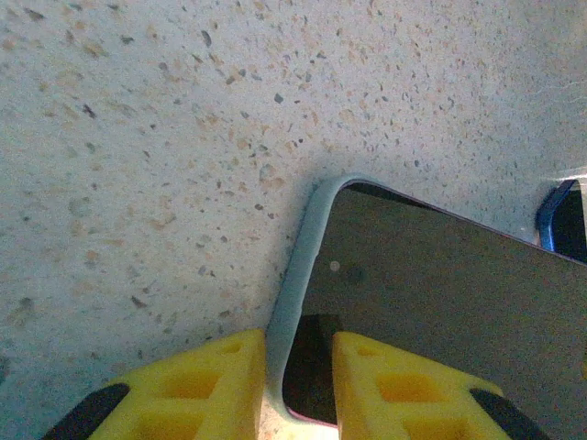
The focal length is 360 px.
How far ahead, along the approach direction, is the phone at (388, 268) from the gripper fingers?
Roughly 3.0 centimeters.
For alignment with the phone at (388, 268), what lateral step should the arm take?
Right 2.9 centimeters.
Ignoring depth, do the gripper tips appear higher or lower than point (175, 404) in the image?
Higher.
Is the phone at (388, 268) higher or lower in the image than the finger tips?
Higher.
